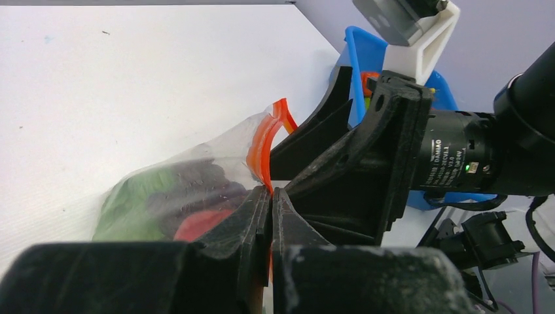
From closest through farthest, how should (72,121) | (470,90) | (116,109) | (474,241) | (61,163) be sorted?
(61,163)
(72,121)
(116,109)
(474,241)
(470,90)

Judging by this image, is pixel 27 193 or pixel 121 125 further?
pixel 121 125

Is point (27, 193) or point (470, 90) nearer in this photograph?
point (27, 193)

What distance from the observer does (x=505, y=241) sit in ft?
1.45

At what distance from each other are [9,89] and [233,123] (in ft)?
0.99

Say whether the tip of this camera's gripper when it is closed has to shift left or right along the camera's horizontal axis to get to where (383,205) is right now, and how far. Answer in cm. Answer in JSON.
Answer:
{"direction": "right", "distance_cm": 5.8}

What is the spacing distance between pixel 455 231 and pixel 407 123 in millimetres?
503

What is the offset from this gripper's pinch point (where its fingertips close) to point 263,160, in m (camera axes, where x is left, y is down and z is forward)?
(0.004, -0.016, -0.010)

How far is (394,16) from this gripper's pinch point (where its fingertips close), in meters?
0.12

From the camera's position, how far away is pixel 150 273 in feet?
0.10

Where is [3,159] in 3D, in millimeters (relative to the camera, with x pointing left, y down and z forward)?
(319, -1, 323)

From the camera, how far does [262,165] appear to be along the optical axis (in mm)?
138

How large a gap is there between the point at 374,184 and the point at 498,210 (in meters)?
0.44

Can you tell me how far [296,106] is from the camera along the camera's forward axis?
60.9 cm

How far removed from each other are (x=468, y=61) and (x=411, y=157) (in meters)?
0.73

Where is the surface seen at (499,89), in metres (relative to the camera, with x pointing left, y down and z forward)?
(-0.530, -0.173, 0.682)

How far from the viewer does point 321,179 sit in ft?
0.50

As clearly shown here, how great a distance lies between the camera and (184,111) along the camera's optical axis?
47.1 centimetres

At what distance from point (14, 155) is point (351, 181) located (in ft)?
1.29

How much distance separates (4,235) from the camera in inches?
11.31

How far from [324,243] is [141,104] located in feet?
1.46

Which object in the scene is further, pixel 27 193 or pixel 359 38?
pixel 359 38

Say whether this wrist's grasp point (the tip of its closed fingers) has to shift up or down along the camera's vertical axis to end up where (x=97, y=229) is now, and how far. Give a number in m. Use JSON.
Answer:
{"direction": "down", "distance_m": 0.063}

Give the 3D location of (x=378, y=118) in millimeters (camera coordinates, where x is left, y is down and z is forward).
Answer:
(-45, -20, 132)

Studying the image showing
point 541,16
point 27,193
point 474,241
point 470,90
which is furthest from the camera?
point 470,90

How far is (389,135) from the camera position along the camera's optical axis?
0.459ft

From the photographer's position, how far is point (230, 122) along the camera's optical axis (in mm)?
502
